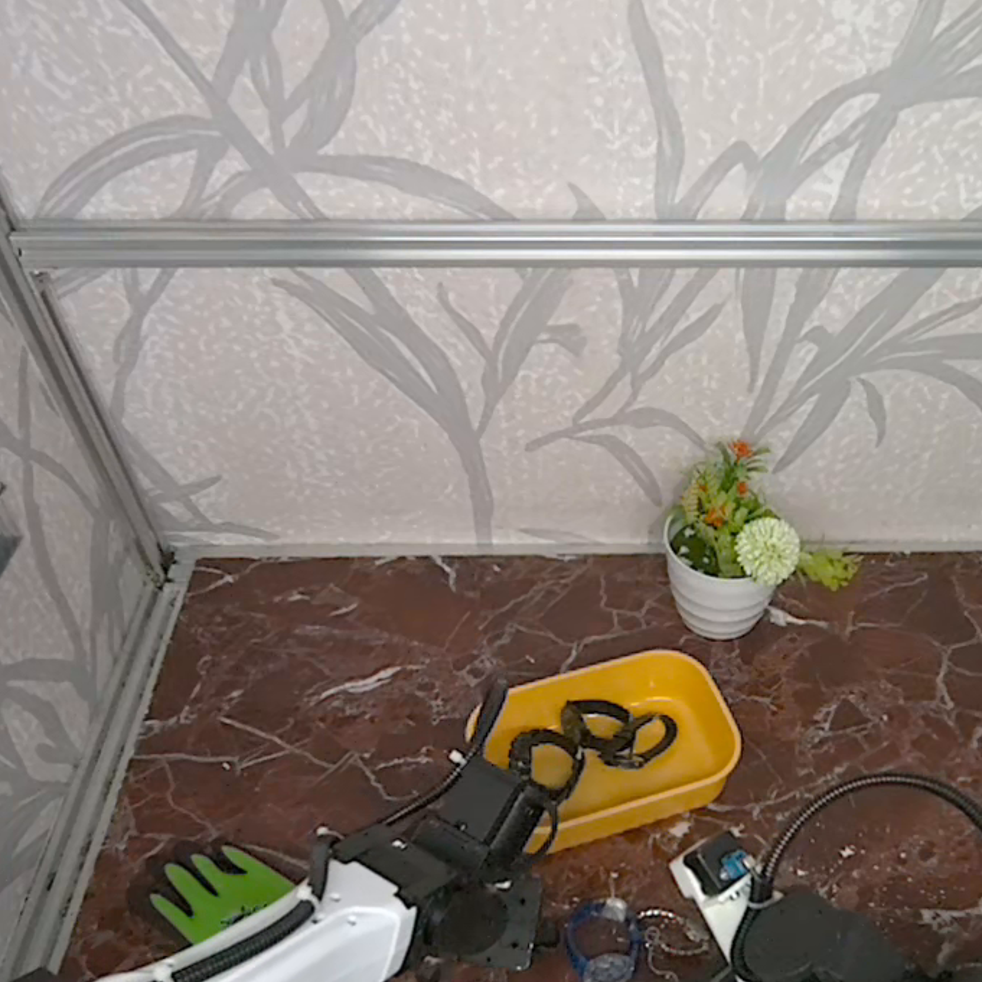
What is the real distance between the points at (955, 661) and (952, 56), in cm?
57.3
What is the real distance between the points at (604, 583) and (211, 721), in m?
0.45
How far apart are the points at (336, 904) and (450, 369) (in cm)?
66.2
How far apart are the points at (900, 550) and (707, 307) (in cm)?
39.2
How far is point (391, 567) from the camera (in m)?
1.22
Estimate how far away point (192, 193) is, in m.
0.94
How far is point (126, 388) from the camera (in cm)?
109.6
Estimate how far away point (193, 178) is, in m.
0.94
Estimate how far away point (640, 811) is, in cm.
96.4
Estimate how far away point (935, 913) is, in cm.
95.3
